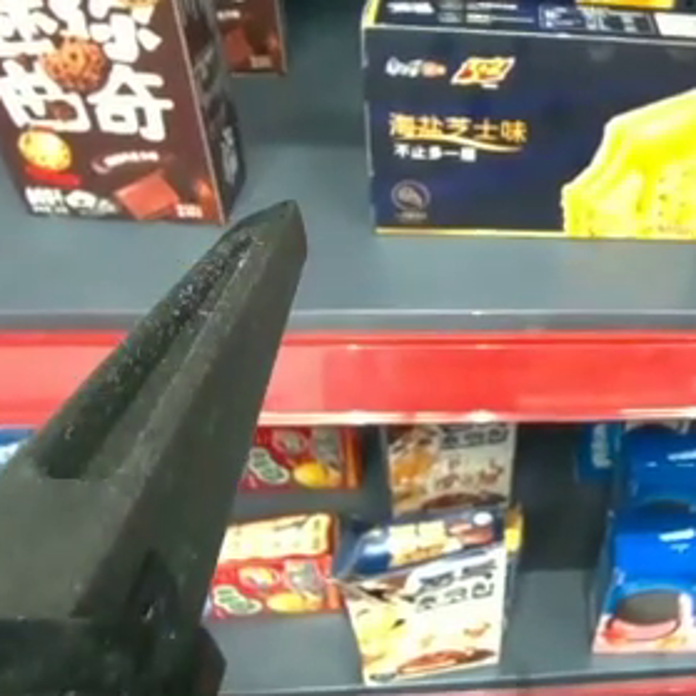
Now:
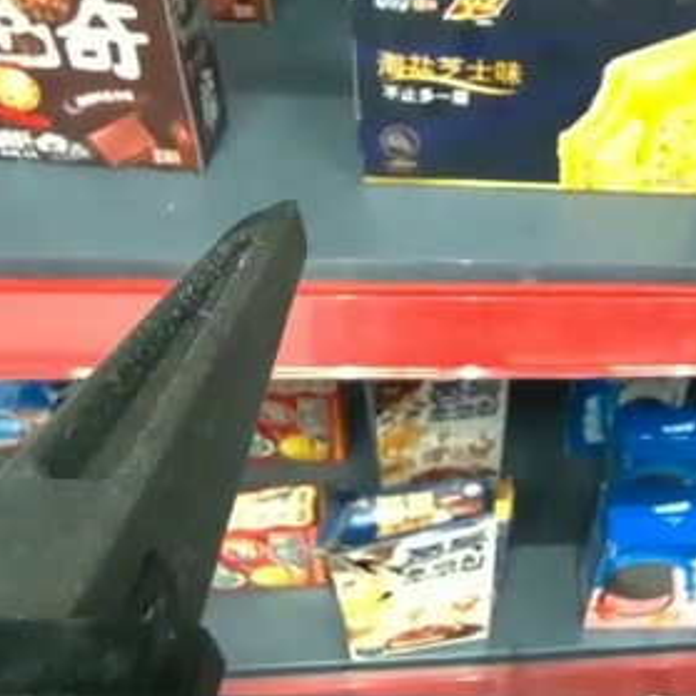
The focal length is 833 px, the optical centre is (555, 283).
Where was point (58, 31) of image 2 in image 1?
[89, 98]
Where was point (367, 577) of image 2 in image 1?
[381, 605]
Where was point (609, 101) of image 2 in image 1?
[610, 155]
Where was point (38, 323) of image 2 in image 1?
[69, 373]
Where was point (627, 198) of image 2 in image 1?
[628, 244]
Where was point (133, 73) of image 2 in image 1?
[158, 135]
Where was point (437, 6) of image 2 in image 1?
[445, 71]
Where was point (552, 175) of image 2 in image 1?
[556, 225]
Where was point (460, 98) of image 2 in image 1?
[467, 155]
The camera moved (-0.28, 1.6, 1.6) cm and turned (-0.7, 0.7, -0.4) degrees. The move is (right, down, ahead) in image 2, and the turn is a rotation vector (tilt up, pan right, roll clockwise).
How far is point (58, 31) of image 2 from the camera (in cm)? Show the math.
In image 1: (89, 98)
Lens distortion: small
Without the rotation = (89, 98) rotated by (0.7, -0.7, 0.4) degrees = (76, 83)
Disparity in y = 83 − 31 = 52 px
Pixels from centre = 83 − 283 = -200 px
Depth = (focal length × move down − pixels from centre × move ahead) ÷ disparity = (833 × 1.6 − (-200) × 1.6) ÷ 52 = (1332.8 − (-320)) ÷ 52 = 1652.8 ÷ 52 = 31.8 cm
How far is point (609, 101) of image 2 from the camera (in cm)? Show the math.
In image 1: (610, 155)
Lens distortion: small
Without the rotation = (610, 155) rotated by (0.7, -0.7, 0.4) degrees = (601, 145)
Disparity in y = 145 − 101 = 44 px
Pixels from centre = 145 − 283 = -138 px
Depth = (focal length × move down − pixels from centre × move ahead) ÷ disparity = (833 × 1.6 − (-138) × 1.6) ÷ 44 = (1332.8 − (-220.8)) ÷ 44 = 1553.6 ÷ 44 = 35.3 cm
